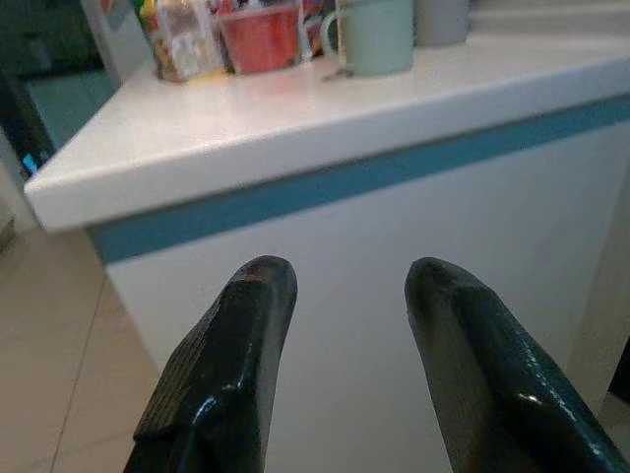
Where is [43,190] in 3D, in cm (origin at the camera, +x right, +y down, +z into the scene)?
(-18.7, -3.1, 26.9)

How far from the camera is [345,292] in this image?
0.423 m

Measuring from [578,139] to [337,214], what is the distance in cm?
27.7

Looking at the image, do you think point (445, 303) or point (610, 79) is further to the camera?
point (610, 79)

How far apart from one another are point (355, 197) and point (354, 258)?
0.224ft

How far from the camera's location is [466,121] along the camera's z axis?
1.152 feet

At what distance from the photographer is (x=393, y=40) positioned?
447 millimetres

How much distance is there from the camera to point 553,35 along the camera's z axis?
0.512m

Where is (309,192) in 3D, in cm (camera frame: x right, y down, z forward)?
(-0.8, -3.9, 35.3)

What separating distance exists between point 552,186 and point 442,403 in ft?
1.459

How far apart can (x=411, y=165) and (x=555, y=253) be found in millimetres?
268

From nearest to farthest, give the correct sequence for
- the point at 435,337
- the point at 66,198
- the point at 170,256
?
the point at 435,337 → the point at 66,198 → the point at 170,256

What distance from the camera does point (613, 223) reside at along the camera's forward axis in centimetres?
51.0

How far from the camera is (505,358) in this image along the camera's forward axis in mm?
62

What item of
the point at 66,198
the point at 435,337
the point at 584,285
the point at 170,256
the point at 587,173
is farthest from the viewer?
the point at 584,285

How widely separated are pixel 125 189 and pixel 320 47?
55.5 cm

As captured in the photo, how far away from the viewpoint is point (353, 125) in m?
0.319

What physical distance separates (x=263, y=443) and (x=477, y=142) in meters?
0.374

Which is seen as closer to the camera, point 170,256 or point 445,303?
point 445,303

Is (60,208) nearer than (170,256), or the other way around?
(60,208)

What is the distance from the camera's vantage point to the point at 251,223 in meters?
0.350

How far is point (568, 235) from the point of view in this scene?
49.7 centimetres

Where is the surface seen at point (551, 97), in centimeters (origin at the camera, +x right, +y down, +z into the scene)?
(21.6, -13.0, 36.9)
